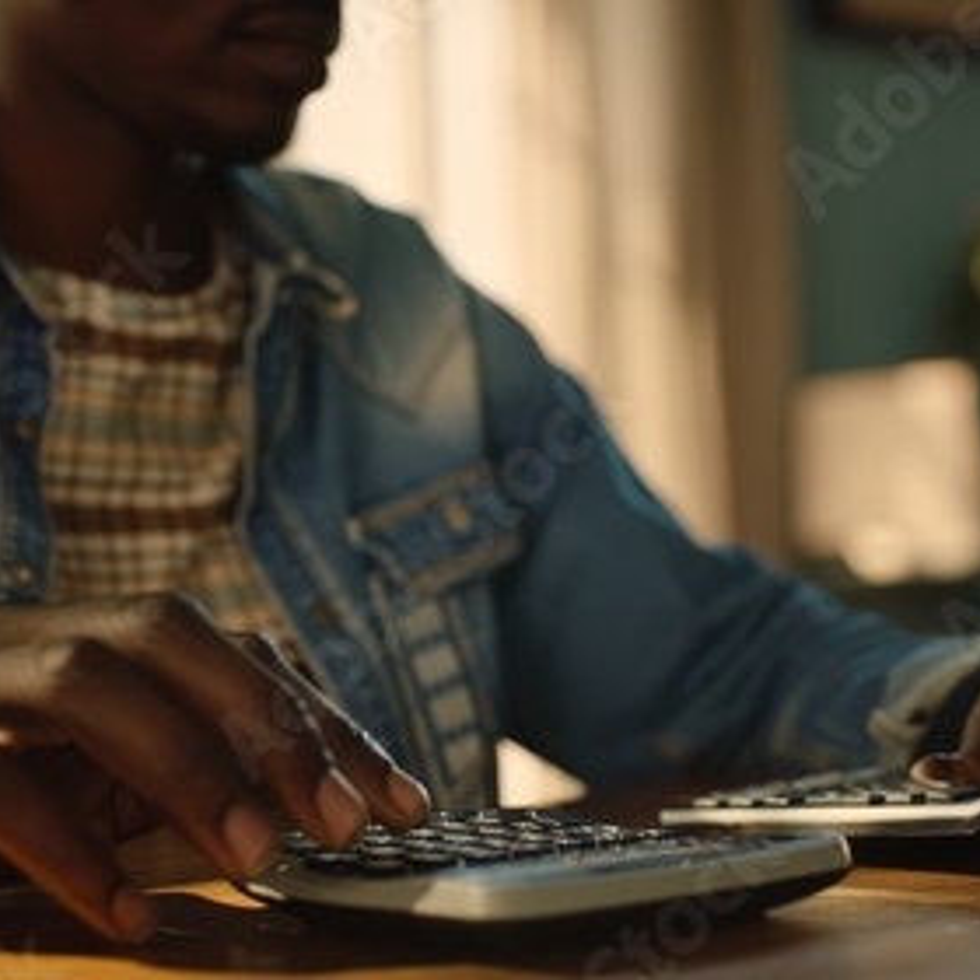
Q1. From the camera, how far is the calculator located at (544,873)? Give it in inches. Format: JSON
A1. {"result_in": 34.0}

